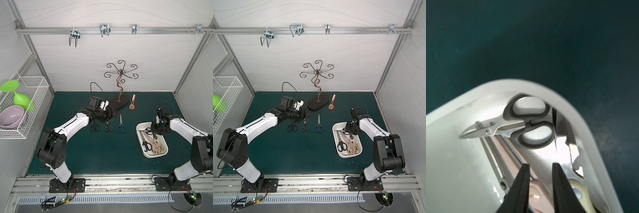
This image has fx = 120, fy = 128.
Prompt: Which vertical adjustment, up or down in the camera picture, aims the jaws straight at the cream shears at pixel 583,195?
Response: down

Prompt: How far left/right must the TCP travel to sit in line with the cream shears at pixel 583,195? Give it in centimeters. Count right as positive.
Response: 4.4

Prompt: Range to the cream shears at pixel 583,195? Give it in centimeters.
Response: 11.2

